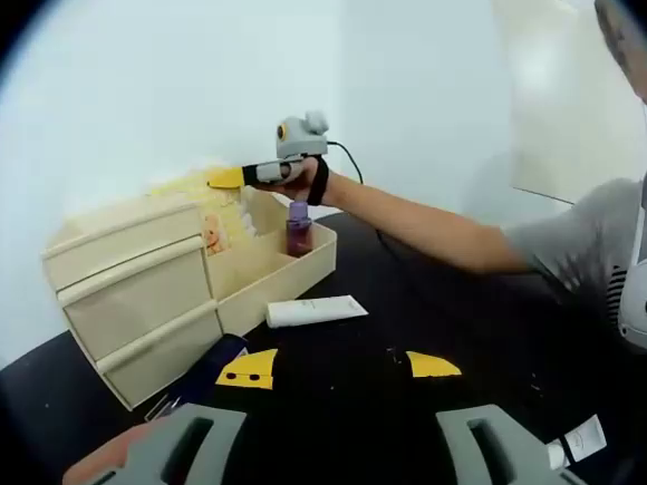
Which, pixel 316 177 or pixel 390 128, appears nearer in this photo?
pixel 316 177

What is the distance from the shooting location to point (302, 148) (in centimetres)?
32.0

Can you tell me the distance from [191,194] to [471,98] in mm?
694

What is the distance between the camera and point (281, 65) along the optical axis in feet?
1.439

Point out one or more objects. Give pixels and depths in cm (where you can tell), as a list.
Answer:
- pale wooden organizer (141, 303): 12.9 cm
- white tube (315, 310): 24.9 cm
- black table (419, 303): 28.4 cm
- purple bottle (298, 228): 33.6 cm
- white wall (141, 90)

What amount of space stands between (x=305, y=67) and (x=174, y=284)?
60.8cm

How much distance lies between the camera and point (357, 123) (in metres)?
0.674

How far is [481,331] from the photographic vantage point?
218 mm

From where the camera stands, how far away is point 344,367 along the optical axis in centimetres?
19.4

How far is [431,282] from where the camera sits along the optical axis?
0.334 meters

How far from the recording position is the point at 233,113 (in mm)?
383

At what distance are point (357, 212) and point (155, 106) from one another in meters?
0.371

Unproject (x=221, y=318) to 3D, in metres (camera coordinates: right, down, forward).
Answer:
(-0.097, 0.070, 0.200)

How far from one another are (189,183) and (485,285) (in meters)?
0.460

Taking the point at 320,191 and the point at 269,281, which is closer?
the point at 269,281

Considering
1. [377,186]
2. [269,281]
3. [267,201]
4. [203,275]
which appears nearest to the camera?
[203,275]

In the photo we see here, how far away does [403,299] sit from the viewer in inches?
11.69

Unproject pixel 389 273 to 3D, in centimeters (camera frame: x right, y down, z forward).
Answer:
(10.6, 5.0, 36.7)
